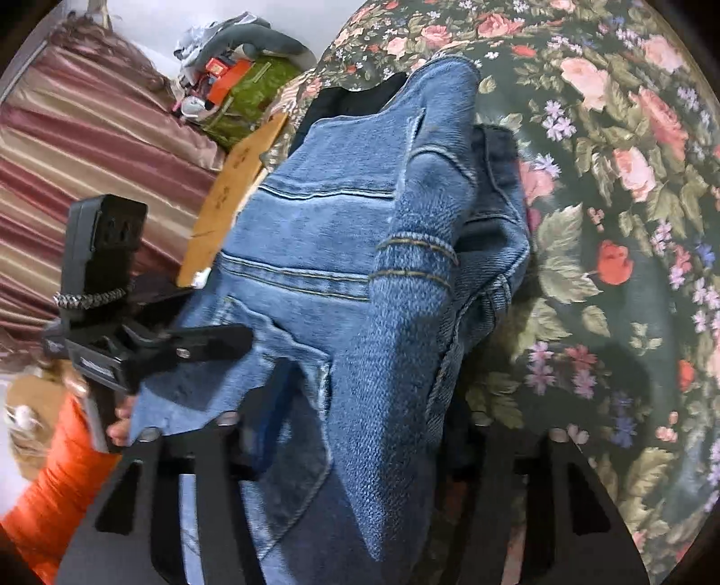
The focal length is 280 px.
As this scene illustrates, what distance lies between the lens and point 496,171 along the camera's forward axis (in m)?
0.114

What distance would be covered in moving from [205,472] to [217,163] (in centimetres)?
189.6

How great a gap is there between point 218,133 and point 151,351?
5.947ft

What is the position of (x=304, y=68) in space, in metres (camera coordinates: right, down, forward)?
(-0.283, -1.367, 1.214)

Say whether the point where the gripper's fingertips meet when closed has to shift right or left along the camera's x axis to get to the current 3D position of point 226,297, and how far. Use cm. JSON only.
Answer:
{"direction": "left", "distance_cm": 8.1}

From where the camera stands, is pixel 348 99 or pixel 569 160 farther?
pixel 348 99

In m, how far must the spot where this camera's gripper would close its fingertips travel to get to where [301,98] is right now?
0.548

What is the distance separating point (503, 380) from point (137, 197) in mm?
1803

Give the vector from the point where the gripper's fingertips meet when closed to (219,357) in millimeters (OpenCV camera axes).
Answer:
(-69, -6, 0)

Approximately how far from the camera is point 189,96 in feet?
3.948

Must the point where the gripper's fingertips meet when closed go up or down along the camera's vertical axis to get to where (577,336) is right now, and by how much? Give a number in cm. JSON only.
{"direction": "up", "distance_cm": 1.9}

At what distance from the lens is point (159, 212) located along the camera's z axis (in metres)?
1.280

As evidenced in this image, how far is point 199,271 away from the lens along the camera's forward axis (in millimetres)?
603

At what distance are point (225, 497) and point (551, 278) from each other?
149 mm

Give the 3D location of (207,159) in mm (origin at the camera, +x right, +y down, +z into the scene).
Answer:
(-931, -891, 1447)

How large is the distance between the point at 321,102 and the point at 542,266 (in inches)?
16.00

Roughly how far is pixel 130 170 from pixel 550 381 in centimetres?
189.8

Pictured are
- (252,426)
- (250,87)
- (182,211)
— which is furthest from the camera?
(182,211)

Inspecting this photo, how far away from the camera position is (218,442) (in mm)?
61

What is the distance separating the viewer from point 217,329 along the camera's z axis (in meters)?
0.130

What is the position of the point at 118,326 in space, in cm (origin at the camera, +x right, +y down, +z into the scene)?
(-13.4, 1.6, 11.7)

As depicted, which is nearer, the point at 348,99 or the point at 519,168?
the point at 519,168

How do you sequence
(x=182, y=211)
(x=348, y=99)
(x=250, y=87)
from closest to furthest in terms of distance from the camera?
(x=348, y=99)
(x=250, y=87)
(x=182, y=211)

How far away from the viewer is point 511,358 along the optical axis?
11.0 centimetres

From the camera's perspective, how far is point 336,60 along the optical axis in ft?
1.285

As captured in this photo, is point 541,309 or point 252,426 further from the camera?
point 541,309

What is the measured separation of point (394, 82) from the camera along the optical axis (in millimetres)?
277
